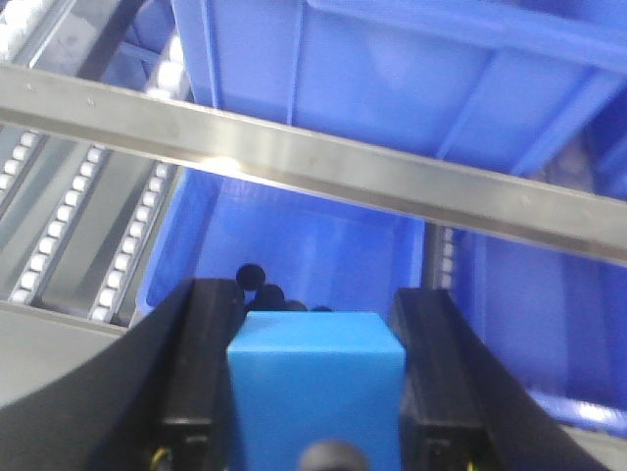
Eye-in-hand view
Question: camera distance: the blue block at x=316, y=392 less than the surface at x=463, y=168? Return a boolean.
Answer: True

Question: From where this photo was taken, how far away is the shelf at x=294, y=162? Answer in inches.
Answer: Around 18.2 in.

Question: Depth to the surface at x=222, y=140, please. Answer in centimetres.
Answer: Around 45.8 cm.

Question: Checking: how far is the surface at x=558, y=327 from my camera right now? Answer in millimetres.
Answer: Around 919 mm.

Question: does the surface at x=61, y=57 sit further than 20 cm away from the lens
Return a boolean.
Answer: True

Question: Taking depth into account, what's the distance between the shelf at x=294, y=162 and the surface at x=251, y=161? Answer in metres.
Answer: Around 0.045 m.

